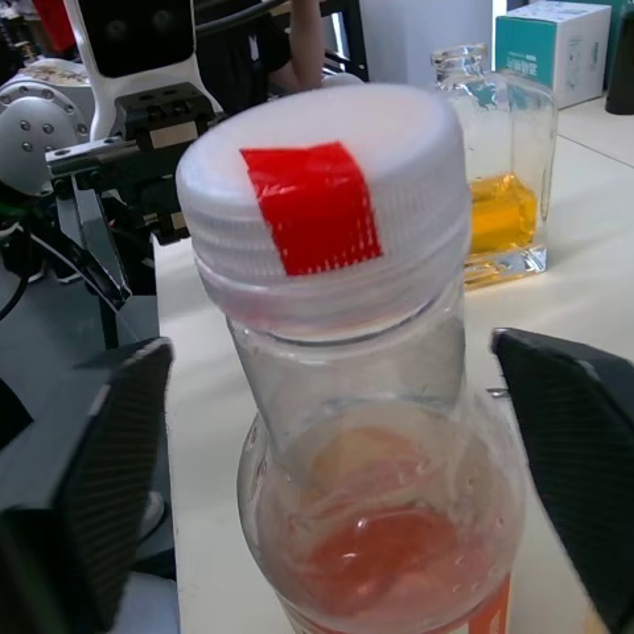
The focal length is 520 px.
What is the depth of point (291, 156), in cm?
6.1
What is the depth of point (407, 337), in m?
0.072
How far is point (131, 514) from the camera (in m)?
0.077
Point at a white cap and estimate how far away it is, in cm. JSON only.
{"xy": [420, 192], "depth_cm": 5.8}
